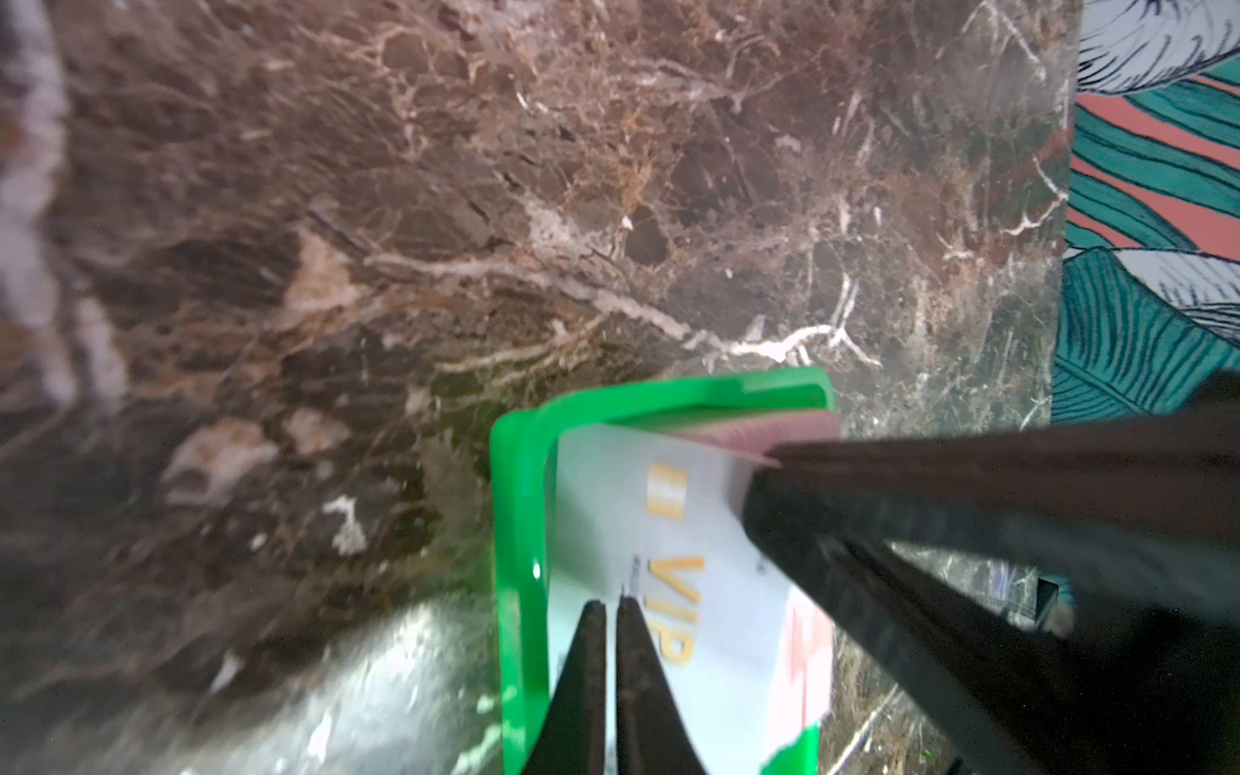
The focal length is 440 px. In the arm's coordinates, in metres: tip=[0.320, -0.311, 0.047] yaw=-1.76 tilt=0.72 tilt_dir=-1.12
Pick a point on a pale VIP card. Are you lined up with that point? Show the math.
Pale VIP card: pixel (648, 534)
Where the gripper would land if it went straight down: (563, 590)
Error right in the image: about 0.011 m
Error up in the image: about 0.017 m
Image right, in the arm's axes = (cos(yaw), sin(yaw)) = (cos(-1.76), sin(-1.76)) = (-0.188, -0.982)
Image up, in the arm's axes = (-sin(yaw), cos(yaw)) = (0.982, -0.188)
Move = error right * image right + error up * image up = 0.011 * (-0.188, -0.982) + 0.017 * (0.982, -0.188) = (0.015, -0.014) m
New position = tip + move = (0.320, -0.311) + (0.015, -0.014) = (0.335, -0.325) m
Length of the move = sqrt(0.015^2 + (-0.014)^2) = 0.021 m
Lined up (within 0.02 m)? 0.021 >= 0.02, so no
